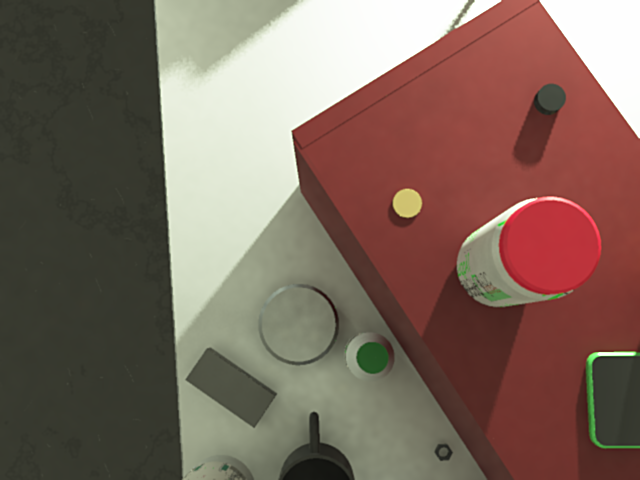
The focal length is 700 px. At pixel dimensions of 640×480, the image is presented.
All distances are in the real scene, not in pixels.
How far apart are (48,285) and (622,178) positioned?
1206mm

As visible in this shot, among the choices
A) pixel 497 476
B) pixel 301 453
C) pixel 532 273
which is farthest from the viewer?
pixel 301 453

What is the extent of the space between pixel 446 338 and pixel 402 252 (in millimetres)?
77

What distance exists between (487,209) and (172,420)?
3.376 feet

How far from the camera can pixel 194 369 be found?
2.414ft

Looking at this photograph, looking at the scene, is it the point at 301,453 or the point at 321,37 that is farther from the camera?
the point at 321,37

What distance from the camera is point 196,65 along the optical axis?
80.9 cm

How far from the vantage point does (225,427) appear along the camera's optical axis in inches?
29.74

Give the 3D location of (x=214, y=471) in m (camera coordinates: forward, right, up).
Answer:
(0.664, -0.099, -0.218)

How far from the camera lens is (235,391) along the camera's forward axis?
733mm

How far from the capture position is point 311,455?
0.675m

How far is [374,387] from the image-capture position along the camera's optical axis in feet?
2.496

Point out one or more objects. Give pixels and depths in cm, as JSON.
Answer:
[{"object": "jar", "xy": [530, 253], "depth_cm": 42.6}, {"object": "coin", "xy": [407, 203], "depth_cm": 57.3}]

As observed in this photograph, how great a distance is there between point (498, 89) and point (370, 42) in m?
0.263

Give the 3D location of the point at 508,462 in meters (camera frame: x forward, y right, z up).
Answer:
(0.548, 0.147, -0.173)

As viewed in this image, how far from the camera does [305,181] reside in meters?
0.676

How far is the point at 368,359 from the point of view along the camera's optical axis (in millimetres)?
665
